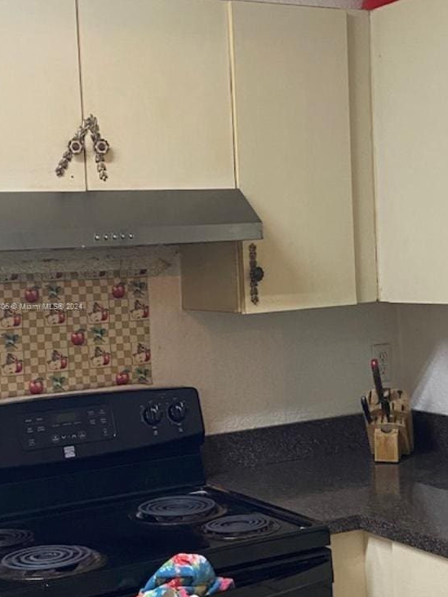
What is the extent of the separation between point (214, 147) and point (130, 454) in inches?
30.3

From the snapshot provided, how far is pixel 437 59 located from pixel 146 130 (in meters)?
0.71

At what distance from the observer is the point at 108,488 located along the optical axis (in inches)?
102

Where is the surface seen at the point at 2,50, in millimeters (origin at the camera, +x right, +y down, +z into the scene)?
(-464, -521, 2250)

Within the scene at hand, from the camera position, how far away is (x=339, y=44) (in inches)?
104

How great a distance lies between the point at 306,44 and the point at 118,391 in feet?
3.16

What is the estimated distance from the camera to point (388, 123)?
2.71m

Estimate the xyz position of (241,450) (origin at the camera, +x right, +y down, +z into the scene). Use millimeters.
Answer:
(46, 407, 2856)

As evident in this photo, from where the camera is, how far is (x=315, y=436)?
2.97 m

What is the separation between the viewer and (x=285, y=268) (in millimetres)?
2578

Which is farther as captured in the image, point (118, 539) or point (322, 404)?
point (322, 404)

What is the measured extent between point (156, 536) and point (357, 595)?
491mm

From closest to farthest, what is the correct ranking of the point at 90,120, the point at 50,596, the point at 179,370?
the point at 50,596
the point at 90,120
the point at 179,370

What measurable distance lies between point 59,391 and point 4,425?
8.0 inches

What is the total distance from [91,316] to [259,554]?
0.82 meters

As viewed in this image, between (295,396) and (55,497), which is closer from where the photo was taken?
(55,497)

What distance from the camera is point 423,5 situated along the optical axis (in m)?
2.56

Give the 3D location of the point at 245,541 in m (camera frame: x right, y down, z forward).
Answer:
(0.04, 0.49, 2.13)

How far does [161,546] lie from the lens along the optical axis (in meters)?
2.15

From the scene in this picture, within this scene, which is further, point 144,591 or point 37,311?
point 37,311

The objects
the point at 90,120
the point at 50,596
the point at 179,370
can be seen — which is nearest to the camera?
the point at 50,596

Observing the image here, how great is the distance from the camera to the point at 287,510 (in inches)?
93.6

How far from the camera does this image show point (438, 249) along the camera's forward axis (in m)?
2.56
